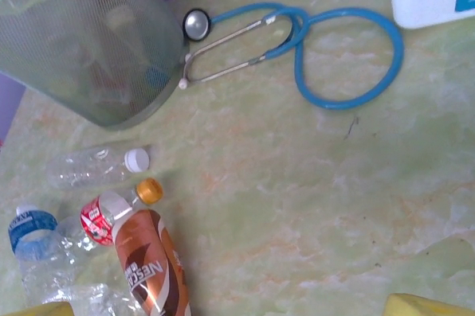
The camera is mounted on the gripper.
Q: With sorted(objs, key=lambda o: o.x), would the white cap near (137, 157) appear before or after a detection at the image's centre column?
A: before
Q: Scanning the gripper left-to-right across the camera view, does it line up with the white cap near (137, 157) after or before crossing where it is now?
A: before
